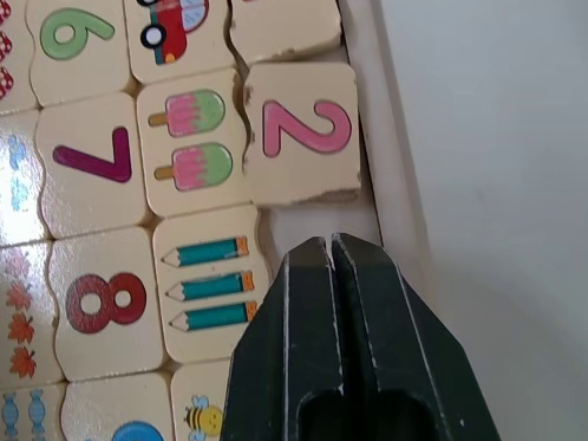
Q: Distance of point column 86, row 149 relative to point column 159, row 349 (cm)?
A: 5.4
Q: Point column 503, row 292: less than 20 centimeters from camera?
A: yes
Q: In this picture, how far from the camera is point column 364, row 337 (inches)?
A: 2.6
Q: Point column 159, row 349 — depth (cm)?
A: 11.1
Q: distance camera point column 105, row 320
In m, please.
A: 0.113
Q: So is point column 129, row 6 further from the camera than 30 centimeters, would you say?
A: no
